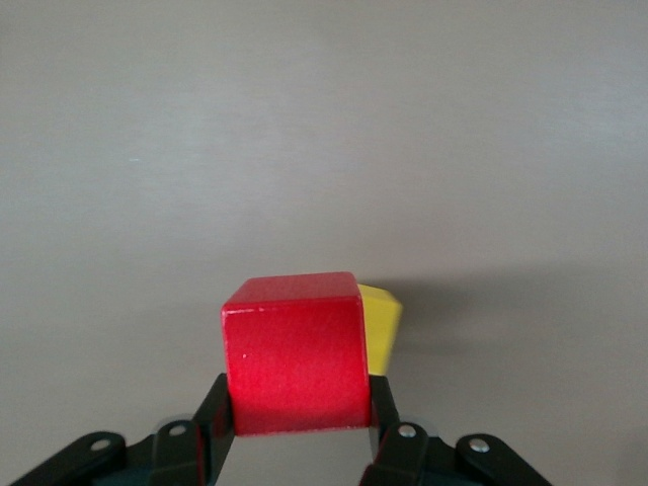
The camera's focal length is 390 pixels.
Prompt: quick q: the red block at (295, 352) under 20 cm from the cam?
Response: Yep.

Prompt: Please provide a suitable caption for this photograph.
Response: A red block sits between black gripper fingers, with a yellow block partly visible behind it, against a plain grey surface.

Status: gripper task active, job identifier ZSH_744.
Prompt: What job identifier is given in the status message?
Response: ZSH_744

Prompt: What's the distance to the yellow block at (381, 330) from the camera position?
Response: Approximately 25.6 cm.

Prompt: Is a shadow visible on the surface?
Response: Yes, a shadow is visible on the surface.

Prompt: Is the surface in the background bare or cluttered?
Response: The surface in the background is mostly bare.

